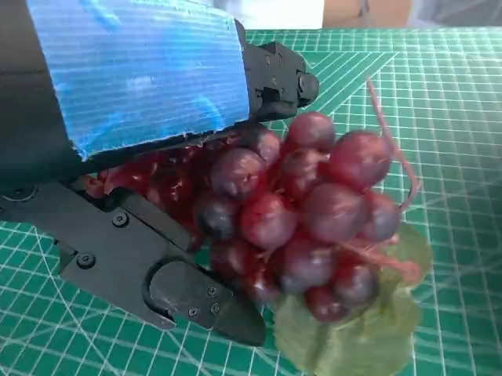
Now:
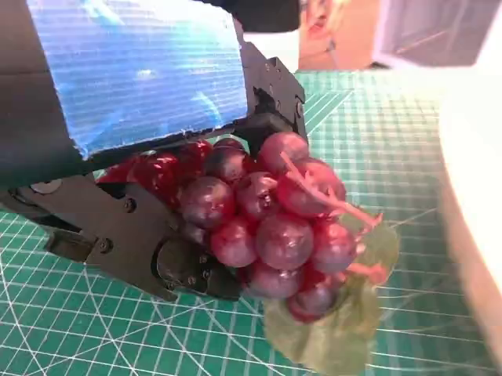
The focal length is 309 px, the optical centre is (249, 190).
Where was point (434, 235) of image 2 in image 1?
[489, 210]
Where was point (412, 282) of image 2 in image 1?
[462, 258]
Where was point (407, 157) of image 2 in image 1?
[458, 126]
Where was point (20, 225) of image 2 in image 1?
hidden
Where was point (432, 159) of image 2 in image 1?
[487, 129]
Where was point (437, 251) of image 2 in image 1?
[491, 227]
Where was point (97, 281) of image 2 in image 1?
hidden
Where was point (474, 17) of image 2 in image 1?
out of view
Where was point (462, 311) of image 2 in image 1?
out of view
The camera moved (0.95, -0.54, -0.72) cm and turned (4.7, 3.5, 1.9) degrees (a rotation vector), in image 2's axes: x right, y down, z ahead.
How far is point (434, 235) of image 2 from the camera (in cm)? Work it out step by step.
In image 1: (489, 210)
Lens distortion: small
Corrected for the turn = (489, 210) rotated by (-4.7, -3.5, -1.9) degrees = (463, 227)
Disparity in x = 463 − 434 = 29 px
Pixels from centre = 463 − 249 = 214 px
Depth = (focal length × move right − pixels from centre × move ahead) ÷ disparity = (309 × 0.95 − 214 × (-0.72)) ÷ 29 = (293.55 − (-154.08)) ÷ 29 = 447.63 ÷ 29 = 15.4 cm
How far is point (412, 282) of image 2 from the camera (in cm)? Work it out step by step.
In image 1: (462, 258)
Lens distortion: small
Corrected for the turn = (462, 258) rotated by (-4.7, -3.5, -1.9) degrees = (442, 275)
Disparity in x = 442 − 412 = 30 px
Pixels from centre = 442 − 249 = 193 px
Depth = (focal length × move right − pixels from centre × move ahead) ÷ disparity = (309 × 0.95 − 193 × (-0.72)) ÷ 30 = (293.55 − (-138.96)) ÷ 30 = 432.51 ÷ 30 = 14.4 cm
